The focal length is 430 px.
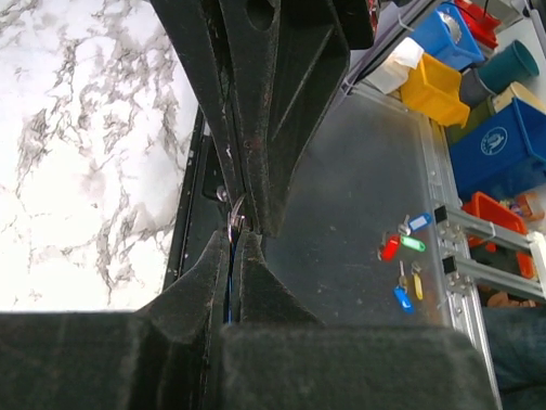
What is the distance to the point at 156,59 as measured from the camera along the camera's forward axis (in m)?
0.693

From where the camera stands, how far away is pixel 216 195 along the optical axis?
0.637m

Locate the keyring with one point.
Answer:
(236, 214)

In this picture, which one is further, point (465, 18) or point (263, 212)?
point (465, 18)

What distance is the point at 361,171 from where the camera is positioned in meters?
0.828

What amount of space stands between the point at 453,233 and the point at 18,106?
805 mm

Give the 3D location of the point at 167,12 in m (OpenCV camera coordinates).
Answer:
(-0.031, -0.057, 0.122)

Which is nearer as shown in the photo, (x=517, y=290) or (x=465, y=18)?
(x=517, y=290)

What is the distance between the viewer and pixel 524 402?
0.860 meters

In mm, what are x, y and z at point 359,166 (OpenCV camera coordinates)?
(167, -75, 834)

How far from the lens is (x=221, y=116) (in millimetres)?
137

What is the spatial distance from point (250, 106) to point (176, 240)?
1.541ft

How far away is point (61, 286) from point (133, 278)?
0.084 metres

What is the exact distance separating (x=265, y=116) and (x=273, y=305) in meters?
0.068

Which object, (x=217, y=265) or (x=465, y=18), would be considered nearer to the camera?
(x=217, y=265)

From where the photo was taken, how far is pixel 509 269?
0.951 m

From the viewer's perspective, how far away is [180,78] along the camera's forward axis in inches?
27.61

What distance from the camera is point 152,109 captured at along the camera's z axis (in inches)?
25.47
